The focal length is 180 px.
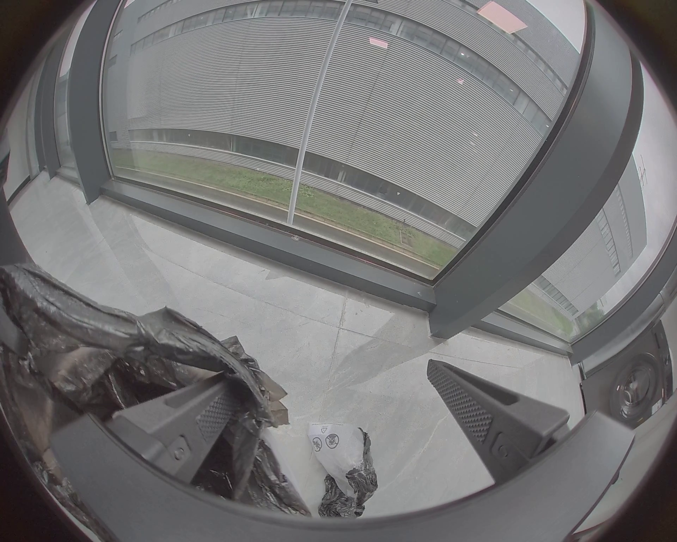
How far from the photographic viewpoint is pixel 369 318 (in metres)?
0.424

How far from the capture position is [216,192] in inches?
17.16

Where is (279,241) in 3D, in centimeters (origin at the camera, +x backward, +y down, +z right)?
(-44.5, -7.6, -14.5)

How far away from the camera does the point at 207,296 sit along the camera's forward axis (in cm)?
34.6

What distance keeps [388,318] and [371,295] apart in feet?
0.240

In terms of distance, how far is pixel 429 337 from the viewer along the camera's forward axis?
0.430 meters

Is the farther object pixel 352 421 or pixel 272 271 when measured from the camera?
pixel 272 271

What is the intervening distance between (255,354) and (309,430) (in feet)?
0.542

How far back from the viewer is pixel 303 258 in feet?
1.425

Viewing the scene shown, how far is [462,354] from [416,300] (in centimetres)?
20.7

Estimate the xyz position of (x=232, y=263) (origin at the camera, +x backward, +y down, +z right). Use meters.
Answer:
(-0.415, -0.020, -0.259)

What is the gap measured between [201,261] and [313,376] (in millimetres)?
376

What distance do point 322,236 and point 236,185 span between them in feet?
0.893

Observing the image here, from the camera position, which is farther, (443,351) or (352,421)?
(443,351)

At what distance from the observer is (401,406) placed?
30.7cm

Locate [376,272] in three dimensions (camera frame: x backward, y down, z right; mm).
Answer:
(-466, 1, 101)

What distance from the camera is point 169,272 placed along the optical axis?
346 millimetres

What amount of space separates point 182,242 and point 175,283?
5.25 inches

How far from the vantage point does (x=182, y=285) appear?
33.9 cm

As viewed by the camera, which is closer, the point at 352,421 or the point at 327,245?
the point at 352,421

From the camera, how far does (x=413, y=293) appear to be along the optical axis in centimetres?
45.5
